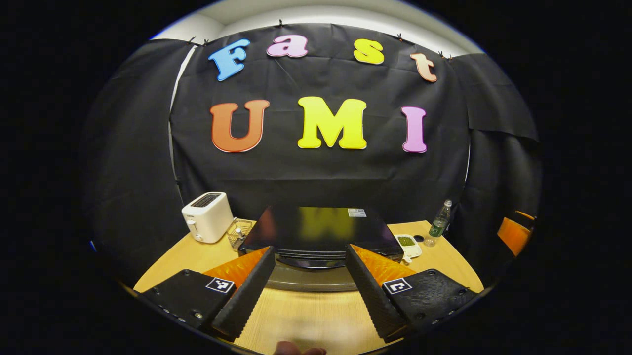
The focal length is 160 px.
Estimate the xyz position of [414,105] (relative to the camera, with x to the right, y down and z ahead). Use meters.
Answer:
(0.536, -0.472, 0.630)

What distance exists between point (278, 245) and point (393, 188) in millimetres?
665

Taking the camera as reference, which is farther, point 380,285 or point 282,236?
point 282,236

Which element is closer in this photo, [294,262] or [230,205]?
[294,262]

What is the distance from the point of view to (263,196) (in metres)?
0.705

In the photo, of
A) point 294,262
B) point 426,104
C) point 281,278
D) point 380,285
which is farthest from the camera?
point 426,104

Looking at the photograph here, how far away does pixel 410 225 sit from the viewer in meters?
0.583

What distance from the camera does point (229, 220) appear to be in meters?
0.569

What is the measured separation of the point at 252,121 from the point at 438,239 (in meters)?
0.938

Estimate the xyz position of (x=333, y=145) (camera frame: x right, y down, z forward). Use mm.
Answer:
(83, -186, 678)

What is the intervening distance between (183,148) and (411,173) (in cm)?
119.2

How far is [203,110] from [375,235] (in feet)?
2.982

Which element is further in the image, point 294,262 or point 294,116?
point 294,116

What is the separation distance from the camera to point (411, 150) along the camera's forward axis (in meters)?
0.680

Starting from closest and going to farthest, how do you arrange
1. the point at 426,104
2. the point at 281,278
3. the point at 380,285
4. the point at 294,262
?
the point at 380,285
the point at 294,262
the point at 281,278
the point at 426,104

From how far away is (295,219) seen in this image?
352mm

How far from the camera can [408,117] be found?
635 mm

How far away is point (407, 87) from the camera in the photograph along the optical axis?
1.997ft

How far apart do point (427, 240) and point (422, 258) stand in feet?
0.303

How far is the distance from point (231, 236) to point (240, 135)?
495 millimetres

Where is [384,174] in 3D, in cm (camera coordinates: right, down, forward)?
(33.9, -4.0, 70.8)

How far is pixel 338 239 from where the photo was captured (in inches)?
10.84

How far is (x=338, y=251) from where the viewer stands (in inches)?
9.60
